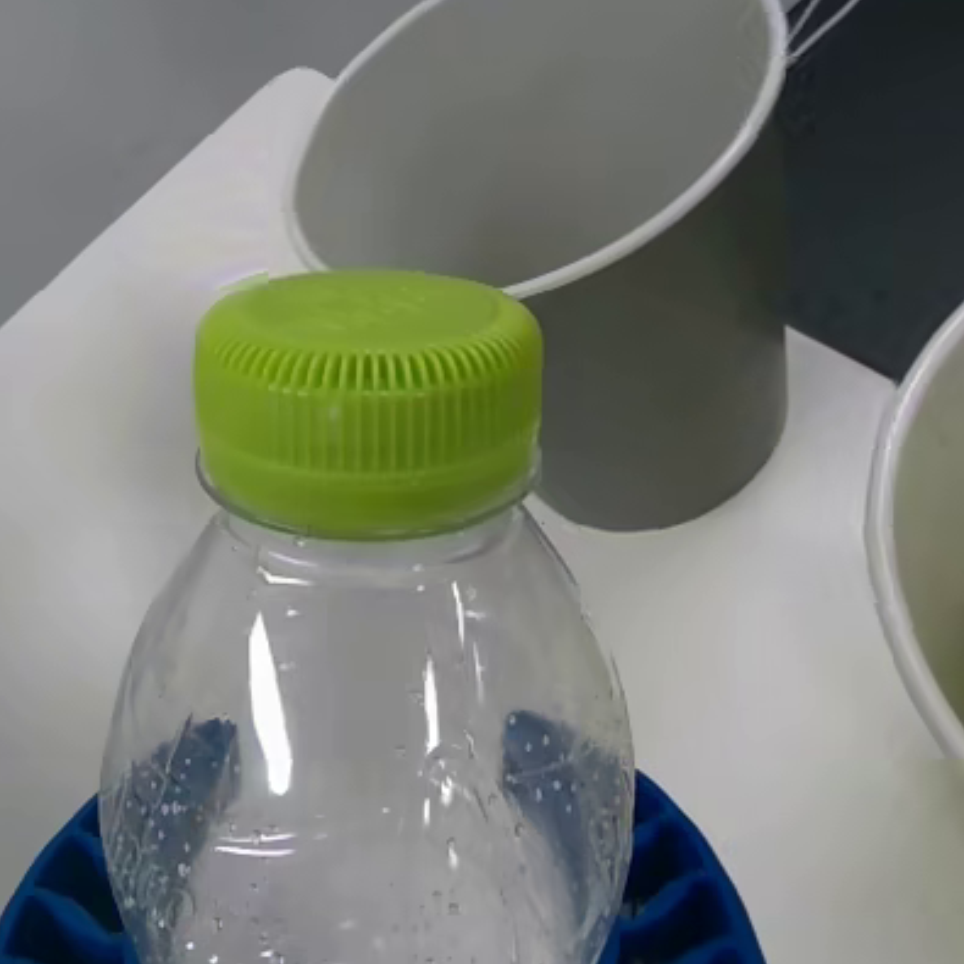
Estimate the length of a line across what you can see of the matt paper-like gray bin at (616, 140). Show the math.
True size ~ 20.1 cm
Edge pixels: (291, 230), (784, 230)
Size in pixels = 784 - 291 = 493 px
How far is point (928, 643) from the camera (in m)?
0.226
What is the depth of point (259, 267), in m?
0.788
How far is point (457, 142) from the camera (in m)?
0.495
